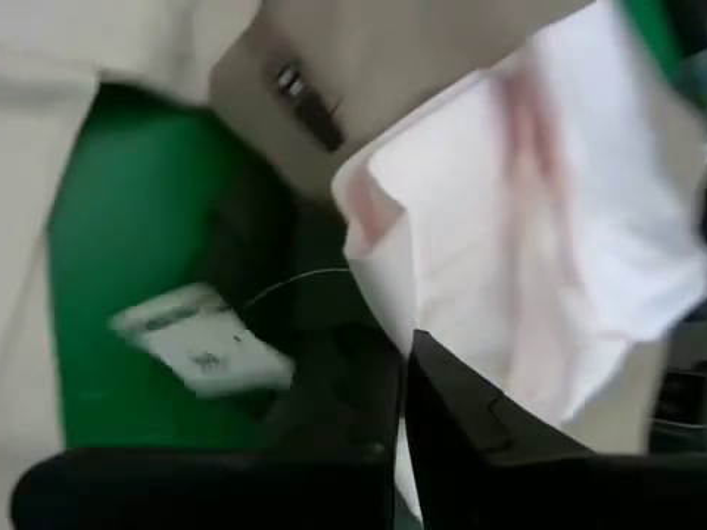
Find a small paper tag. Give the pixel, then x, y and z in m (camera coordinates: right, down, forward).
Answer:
[198,342], at (-0.051, 0.025, 0.155)

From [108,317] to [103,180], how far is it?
43mm

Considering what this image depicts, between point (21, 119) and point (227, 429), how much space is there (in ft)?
0.363

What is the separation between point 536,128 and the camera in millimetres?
171

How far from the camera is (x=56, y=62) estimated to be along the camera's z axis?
0.125 meters

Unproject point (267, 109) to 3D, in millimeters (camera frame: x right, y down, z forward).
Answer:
(-26, -46, 142)

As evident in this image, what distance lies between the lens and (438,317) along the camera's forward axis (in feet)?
0.469

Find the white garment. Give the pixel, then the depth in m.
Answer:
[458, 280], 0.149 m

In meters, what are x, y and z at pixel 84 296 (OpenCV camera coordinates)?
(-0.080, 0.009, 0.138)

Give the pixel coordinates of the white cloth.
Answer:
(530, 252)

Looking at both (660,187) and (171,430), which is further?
(660,187)

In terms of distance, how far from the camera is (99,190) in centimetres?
14.5

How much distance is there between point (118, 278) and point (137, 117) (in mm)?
54

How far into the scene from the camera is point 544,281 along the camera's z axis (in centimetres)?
16.9

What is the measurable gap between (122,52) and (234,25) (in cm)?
4.4

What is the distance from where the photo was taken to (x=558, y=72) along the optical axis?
0.173m

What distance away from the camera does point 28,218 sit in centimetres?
12.6

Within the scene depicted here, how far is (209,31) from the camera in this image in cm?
16.0

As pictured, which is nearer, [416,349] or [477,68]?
[416,349]

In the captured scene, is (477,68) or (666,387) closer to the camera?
(477,68)
